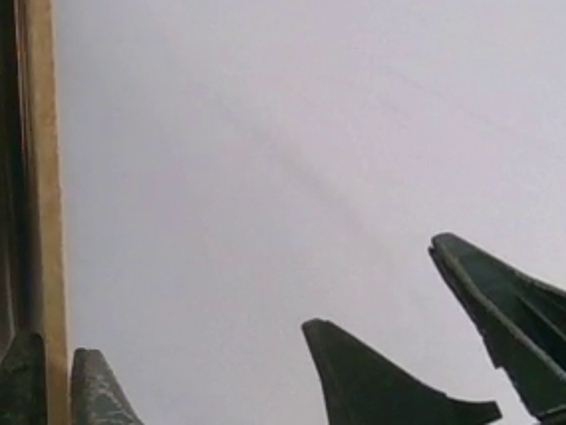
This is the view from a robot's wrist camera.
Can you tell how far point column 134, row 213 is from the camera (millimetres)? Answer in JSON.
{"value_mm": 670}

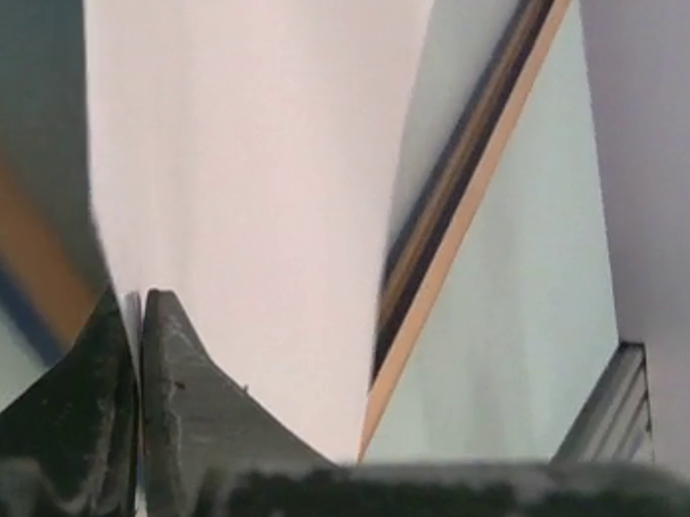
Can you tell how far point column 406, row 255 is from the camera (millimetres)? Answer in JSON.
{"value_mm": 408}

